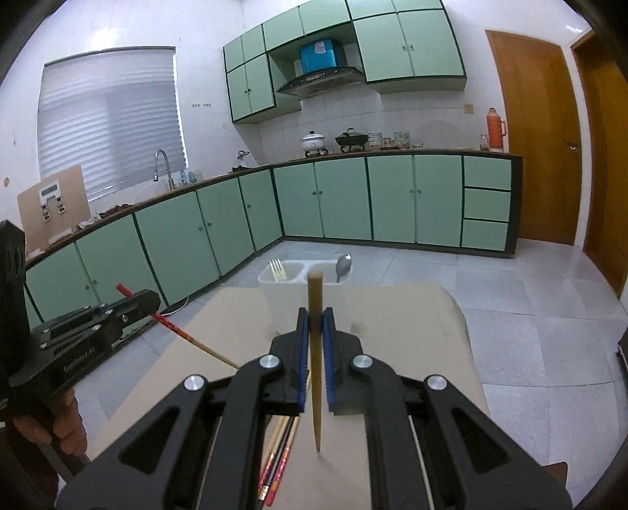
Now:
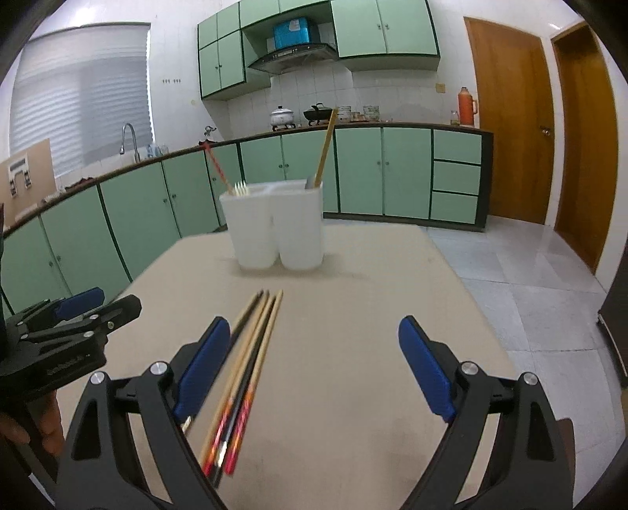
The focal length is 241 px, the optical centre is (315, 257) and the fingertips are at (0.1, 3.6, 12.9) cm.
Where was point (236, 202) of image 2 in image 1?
[275, 285]
